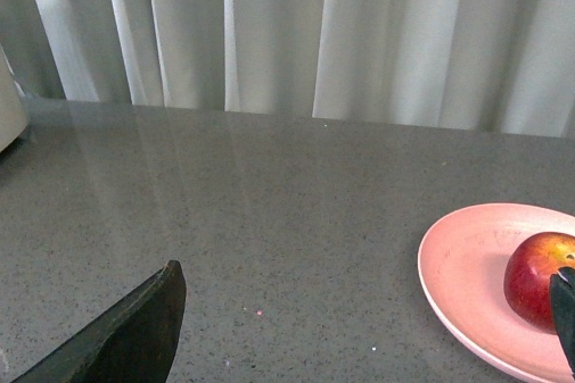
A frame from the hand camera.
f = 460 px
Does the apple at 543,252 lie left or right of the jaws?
right
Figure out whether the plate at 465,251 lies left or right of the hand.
right
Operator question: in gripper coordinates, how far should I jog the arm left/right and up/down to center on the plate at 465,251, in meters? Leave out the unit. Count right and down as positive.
[0.141, 0.226]
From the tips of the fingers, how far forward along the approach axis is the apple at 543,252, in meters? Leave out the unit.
0.215
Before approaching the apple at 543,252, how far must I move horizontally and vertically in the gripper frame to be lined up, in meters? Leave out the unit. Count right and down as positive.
[0.174, 0.164]
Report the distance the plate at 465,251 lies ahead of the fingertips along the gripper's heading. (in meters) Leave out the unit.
0.295
